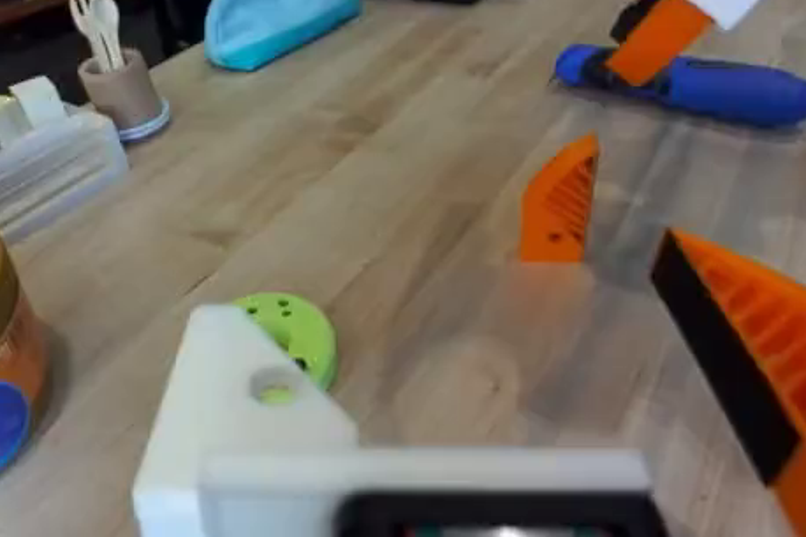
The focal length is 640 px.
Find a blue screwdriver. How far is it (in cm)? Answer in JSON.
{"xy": [740, 94], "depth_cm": 51.0}
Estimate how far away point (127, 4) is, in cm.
331.0
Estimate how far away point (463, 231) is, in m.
0.46
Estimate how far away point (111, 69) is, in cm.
59.2
